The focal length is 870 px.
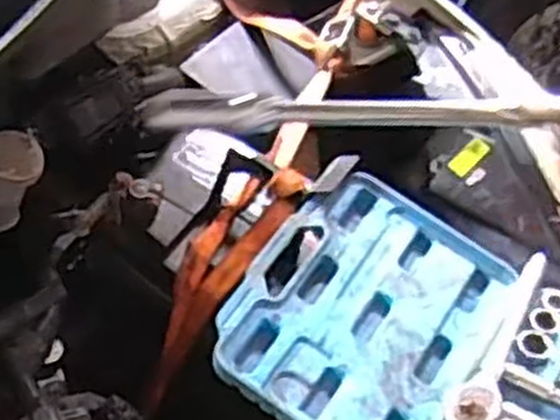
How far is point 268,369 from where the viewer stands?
679 mm

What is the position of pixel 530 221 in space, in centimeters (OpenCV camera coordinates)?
(23.4, 1.3, 88.4)

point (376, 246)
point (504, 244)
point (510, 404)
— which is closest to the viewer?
point (510, 404)

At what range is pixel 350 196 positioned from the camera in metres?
0.795

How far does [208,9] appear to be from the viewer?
3.283 feet

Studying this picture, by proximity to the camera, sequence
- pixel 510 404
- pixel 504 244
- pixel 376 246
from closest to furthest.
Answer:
pixel 510 404 → pixel 376 246 → pixel 504 244

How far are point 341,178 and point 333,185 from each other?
10 millimetres

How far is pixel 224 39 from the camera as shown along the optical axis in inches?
38.33

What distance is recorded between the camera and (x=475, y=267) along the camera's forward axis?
793 mm

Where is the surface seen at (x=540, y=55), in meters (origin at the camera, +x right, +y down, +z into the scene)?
(0.546, -0.330, 2.017)

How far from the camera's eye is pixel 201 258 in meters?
0.802

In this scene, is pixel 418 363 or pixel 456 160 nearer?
pixel 418 363

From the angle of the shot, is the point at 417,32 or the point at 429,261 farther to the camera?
the point at 417,32

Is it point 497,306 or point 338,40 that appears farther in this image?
point 338,40

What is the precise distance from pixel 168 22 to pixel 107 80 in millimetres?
189

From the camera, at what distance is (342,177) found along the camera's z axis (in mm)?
784

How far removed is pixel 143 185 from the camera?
81.7cm

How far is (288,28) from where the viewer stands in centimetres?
96.1

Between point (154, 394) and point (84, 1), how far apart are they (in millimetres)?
392

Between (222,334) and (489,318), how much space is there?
230 mm

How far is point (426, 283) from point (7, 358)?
359 mm

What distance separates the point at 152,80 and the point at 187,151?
8.2cm

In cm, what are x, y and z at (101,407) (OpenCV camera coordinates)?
(-15.5, 17.1, 73.2)
